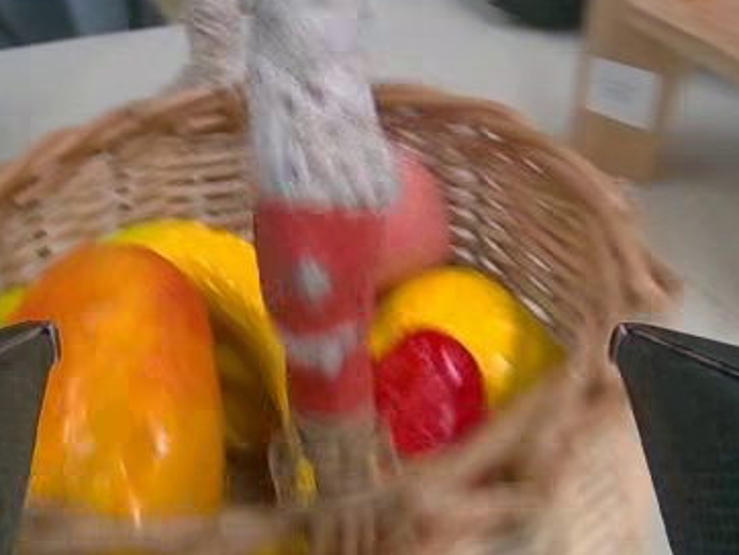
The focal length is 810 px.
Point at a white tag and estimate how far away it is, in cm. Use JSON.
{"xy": [621, 90], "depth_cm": 42.6}
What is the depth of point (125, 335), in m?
0.184
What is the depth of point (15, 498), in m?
0.088
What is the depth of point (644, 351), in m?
0.095
